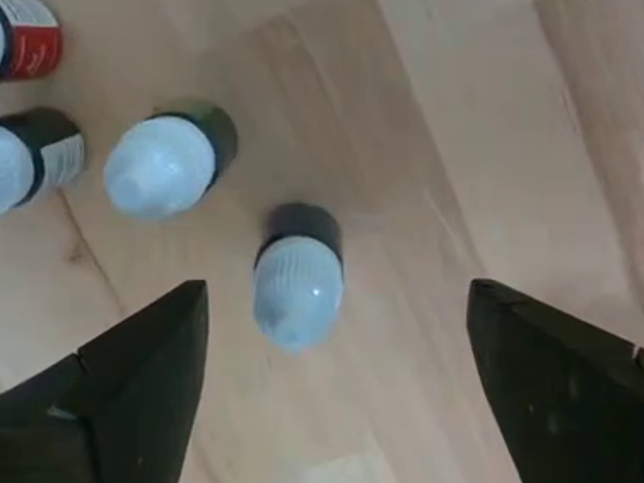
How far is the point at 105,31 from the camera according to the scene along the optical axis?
4.80 inches

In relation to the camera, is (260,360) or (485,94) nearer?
(485,94)

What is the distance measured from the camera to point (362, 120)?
0.129 m

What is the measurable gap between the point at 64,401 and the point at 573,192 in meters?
0.118

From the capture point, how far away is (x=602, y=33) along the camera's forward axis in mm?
122

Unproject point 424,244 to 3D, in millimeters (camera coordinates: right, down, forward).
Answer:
(25, 1, 139)

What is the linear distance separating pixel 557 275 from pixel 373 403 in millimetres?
59

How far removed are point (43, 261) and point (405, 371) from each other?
0.099m

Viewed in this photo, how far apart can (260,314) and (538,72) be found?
82 mm

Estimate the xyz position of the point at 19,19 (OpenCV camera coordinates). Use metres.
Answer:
(-0.060, -0.044, 0.105)

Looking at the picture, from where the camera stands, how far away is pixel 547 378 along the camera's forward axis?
0.284 feet

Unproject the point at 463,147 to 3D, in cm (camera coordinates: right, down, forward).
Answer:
(3.3, -2.2, 13.0)

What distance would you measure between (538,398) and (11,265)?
12.8 centimetres

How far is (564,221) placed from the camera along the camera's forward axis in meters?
0.136

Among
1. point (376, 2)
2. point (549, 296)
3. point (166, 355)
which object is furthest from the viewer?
point (549, 296)

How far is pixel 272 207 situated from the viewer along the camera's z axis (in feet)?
0.446

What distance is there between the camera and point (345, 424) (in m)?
0.157

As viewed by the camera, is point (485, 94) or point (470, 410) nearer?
point (485, 94)

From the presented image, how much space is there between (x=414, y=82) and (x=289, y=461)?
0.360 feet

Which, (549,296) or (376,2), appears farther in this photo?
(549,296)

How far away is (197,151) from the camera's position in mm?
99

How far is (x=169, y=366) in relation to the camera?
8.1 cm

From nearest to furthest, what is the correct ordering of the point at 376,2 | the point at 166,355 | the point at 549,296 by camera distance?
the point at 166,355 → the point at 376,2 → the point at 549,296
